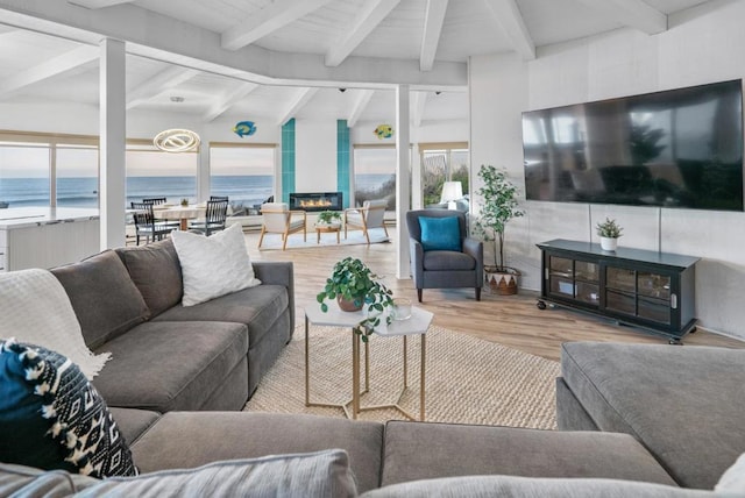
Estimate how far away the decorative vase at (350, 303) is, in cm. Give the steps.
Opposite edges: (336, 300), (363, 306)
Actual size ≈ 14.7 cm
Size in pixels = √((363 − 336)² + (306 − 300)²) = 28 px
Focal length ≈ 440 px
Distance from the camera = focal length × actual size / size in pixels = 440 × 14.7 / 28 = 231.0 cm
